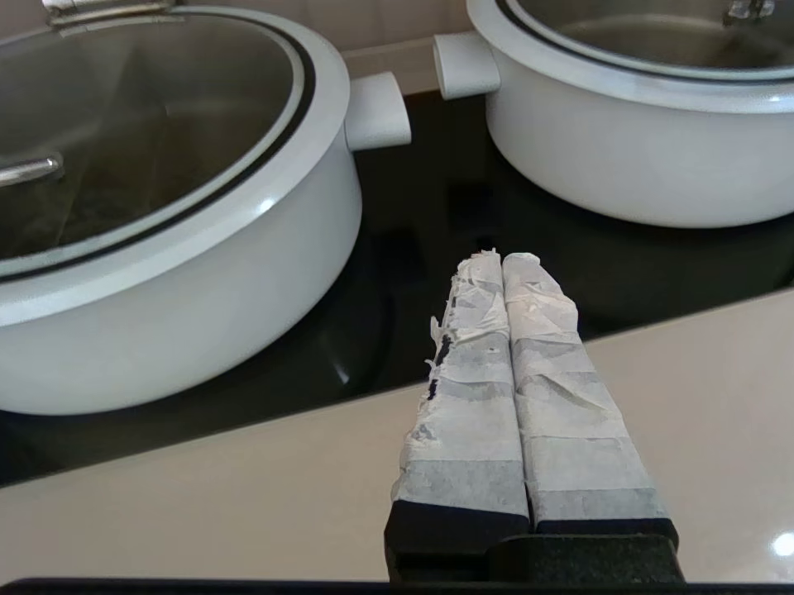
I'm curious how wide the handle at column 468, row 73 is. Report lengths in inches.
1.7 in.
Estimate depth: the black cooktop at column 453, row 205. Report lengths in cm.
44.0 cm.
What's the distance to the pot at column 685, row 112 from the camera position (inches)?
13.0 in.
